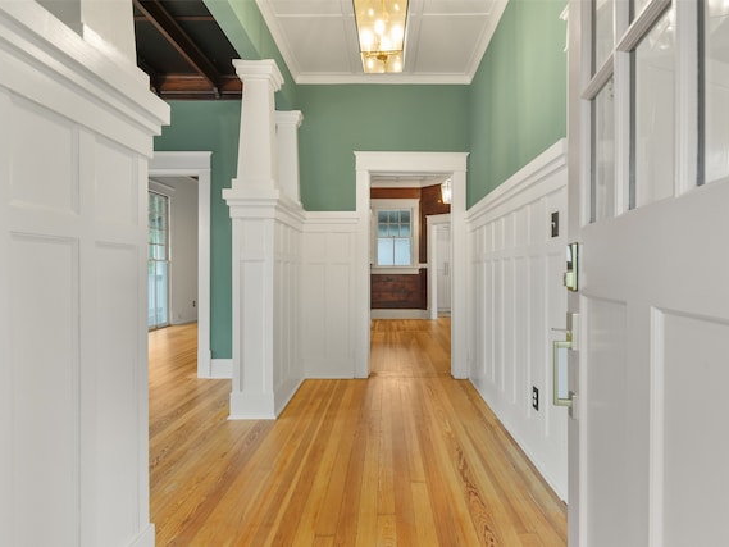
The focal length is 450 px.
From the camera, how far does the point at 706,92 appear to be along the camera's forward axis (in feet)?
1.69

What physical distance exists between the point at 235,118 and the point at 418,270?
216 inches

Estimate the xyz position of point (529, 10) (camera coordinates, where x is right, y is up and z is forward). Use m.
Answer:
(0.90, 1.42, 2.42)

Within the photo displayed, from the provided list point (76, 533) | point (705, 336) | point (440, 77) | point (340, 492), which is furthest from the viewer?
point (440, 77)

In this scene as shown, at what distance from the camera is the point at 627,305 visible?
686 millimetres

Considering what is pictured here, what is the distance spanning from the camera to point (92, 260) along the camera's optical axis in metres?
1.16

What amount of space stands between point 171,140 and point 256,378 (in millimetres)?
2652

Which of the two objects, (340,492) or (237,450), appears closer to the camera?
(340,492)

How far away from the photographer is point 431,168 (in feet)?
13.7

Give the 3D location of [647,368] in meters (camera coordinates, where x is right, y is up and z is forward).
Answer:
(0.40, -0.13, 0.62)

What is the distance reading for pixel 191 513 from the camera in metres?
1.85

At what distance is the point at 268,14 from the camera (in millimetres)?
3106

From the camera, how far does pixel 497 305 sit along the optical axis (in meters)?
3.06

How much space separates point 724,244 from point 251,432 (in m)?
2.73

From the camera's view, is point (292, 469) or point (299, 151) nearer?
point (292, 469)

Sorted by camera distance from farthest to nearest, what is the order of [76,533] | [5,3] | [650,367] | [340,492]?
[340,492] → [76,533] → [5,3] → [650,367]

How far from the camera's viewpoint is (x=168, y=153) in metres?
4.37

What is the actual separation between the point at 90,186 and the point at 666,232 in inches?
48.4

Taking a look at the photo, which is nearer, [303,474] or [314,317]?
[303,474]

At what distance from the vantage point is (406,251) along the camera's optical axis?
30.7 feet

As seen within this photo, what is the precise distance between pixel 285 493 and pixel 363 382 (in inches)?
78.9

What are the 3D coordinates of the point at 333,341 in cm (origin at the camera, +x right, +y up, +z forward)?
(-28, -62, 414)

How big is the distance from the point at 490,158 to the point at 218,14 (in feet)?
6.57
